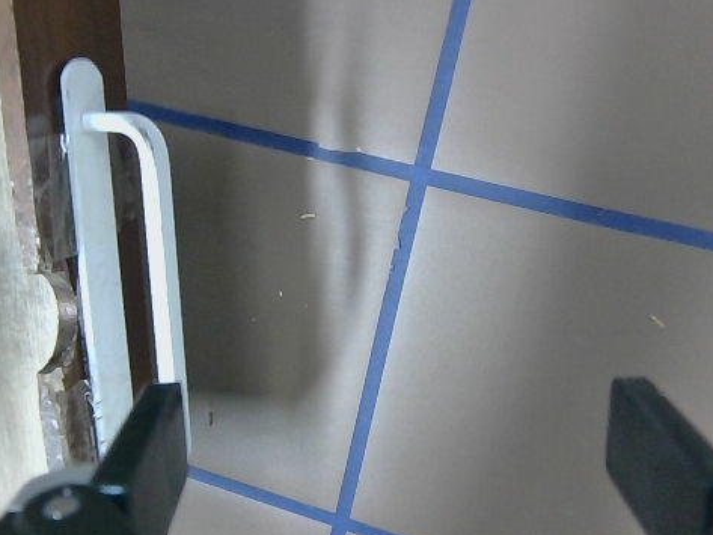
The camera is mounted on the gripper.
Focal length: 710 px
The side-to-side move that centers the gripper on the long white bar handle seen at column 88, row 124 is 11.0 centimeters to the left.
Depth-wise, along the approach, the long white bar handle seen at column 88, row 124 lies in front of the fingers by 11.7 centimeters.
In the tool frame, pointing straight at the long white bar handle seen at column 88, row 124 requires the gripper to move up.
